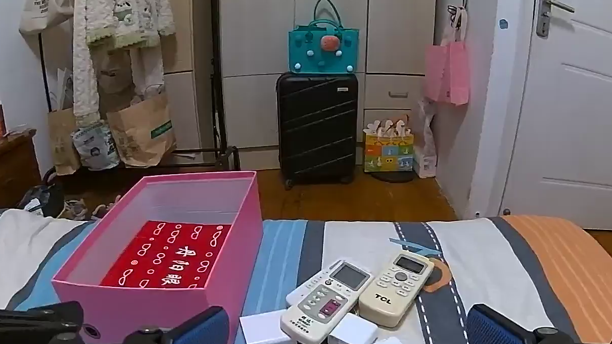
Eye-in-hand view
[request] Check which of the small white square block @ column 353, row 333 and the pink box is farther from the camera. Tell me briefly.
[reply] The pink box lies farther out.
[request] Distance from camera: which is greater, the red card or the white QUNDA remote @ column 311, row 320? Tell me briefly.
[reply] The red card is deeper.
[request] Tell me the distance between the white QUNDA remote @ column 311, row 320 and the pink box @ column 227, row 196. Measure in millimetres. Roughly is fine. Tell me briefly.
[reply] Straight line: 275 millimeters.
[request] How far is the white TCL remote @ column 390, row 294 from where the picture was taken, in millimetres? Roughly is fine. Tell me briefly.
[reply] It's 456 millimeters away.
